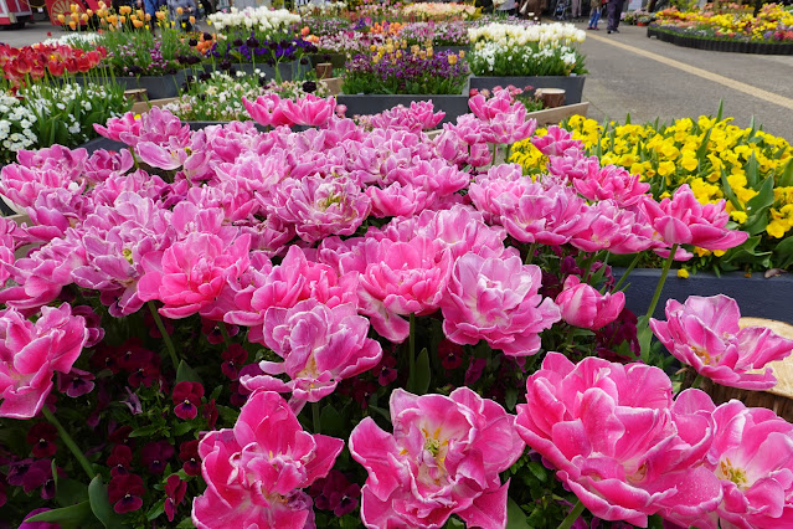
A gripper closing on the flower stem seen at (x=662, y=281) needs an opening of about 0.7 cm.
